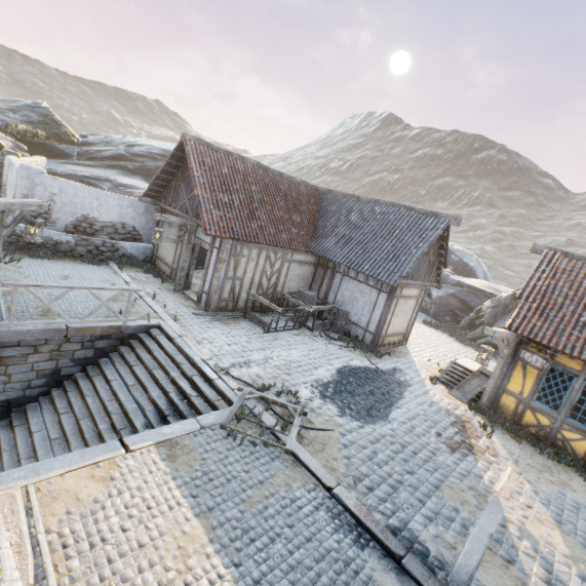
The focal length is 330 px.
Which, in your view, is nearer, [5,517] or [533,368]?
[5,517]

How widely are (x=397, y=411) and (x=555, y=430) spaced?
479cm

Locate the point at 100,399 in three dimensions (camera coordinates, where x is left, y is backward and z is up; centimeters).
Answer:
(494, -873, -271)

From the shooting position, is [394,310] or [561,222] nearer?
[394,310]

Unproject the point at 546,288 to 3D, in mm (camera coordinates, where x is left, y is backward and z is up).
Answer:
(-8275, -10426, 151)

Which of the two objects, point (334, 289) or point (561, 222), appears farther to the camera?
point (561, 222)

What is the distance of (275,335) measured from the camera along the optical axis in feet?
40.1

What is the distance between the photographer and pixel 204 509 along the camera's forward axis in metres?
5.12

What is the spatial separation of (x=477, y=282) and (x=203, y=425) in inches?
1134

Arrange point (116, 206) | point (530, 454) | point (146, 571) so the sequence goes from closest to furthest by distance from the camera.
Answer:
point (146, 571)
point (530, 454)
point (116, 206)

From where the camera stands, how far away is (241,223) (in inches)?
484

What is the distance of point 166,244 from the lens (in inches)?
585

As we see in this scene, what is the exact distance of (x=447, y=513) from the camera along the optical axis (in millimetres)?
6292

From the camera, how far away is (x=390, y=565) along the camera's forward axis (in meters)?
5.05

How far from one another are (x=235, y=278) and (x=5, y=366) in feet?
22.3

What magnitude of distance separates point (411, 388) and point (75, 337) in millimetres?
10238

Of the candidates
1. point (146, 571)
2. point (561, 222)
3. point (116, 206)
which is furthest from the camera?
point (561, 222)

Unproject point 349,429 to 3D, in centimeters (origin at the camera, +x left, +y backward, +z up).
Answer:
(-136, -796, -325)

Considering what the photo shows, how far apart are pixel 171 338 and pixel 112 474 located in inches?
192

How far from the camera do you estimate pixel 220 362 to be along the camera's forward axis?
9252 mm

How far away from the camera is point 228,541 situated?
4772mm

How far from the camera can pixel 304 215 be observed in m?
15.5

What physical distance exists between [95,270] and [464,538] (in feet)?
46.8
